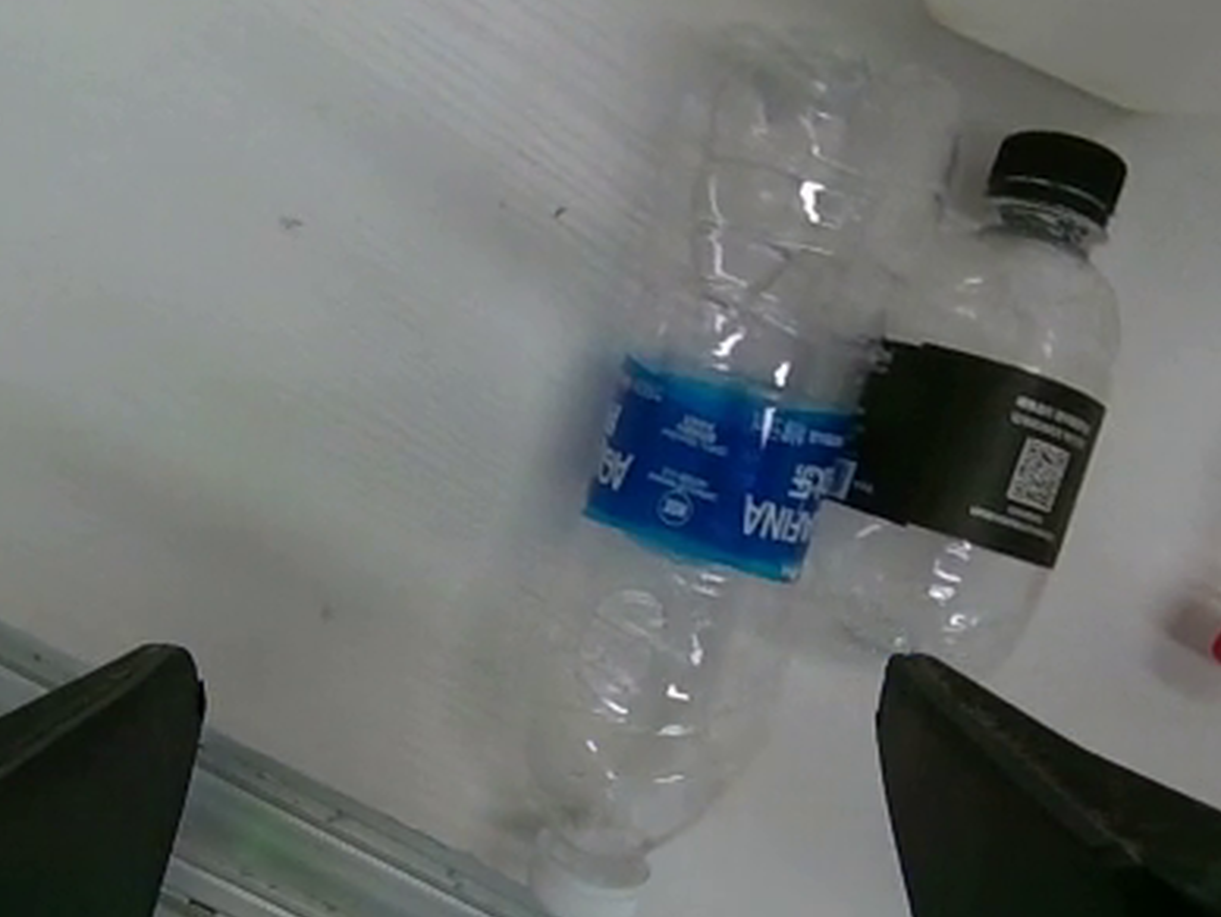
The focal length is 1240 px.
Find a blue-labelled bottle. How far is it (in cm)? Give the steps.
Location: (729, 425)
Edge pixels: (600, 455), (813, 519)
Span in pixels = √((813 − 600)² + (519 − 455)²) = 222 px
Real span ≈ 5.3 cm
Depth = focal length × real span / span in pixels = 1240 × 5.3 / 222 = 29.6 cm
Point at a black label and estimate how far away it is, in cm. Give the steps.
Location: (971, 447)
Edge pixels: (863, 417), (1082, 482)
Span in pixels = √((1082 − 863)² + (482 − 417)²) = 228 px
Real span ≈ 5.5 cm
Depth = focal length × real span / span in pixels = 1240 × 5.5 / 228 = 29.9 cm
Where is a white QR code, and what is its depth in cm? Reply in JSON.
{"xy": [1043, 463], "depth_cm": 28.9}
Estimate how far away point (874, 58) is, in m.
0.319
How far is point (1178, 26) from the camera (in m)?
0.228
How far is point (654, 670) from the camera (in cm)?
31.9
